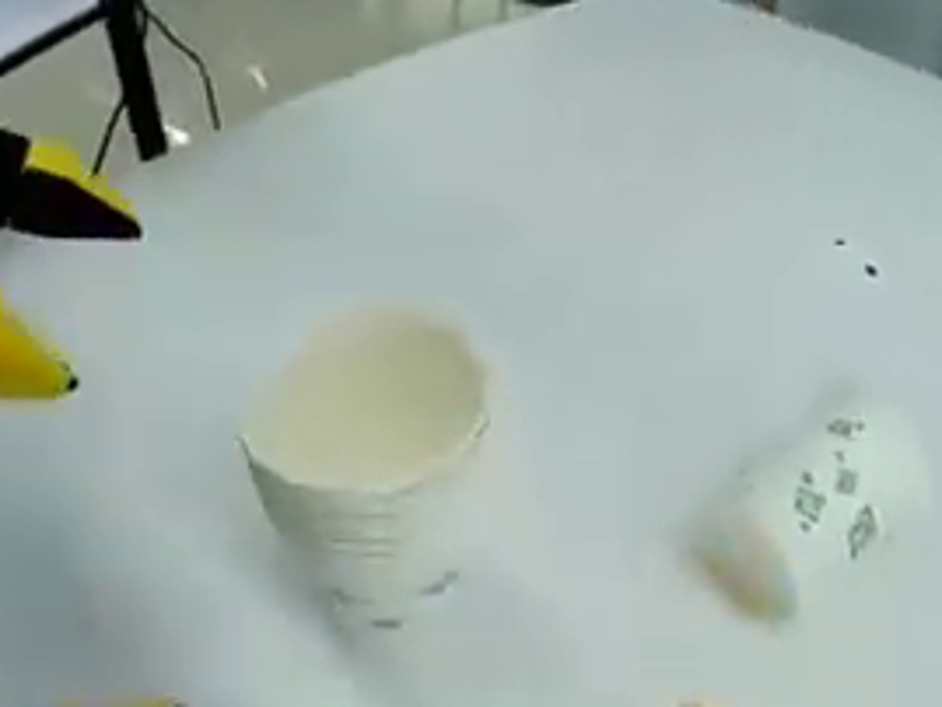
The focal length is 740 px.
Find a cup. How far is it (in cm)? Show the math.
Location: (365, 432)
Opposite edges: (283, 533), (485, 382)
Span in the image = √((485 − 283)² + (533 − 382)²) = 252 px
True span ≈ 7.3 cm
Distance from the camera = focal length × true span / span in the image = 740 × 7.3 / 252 = 21.4 cm
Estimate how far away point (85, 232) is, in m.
0.231
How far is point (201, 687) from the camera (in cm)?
25.3
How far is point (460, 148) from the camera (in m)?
0.568
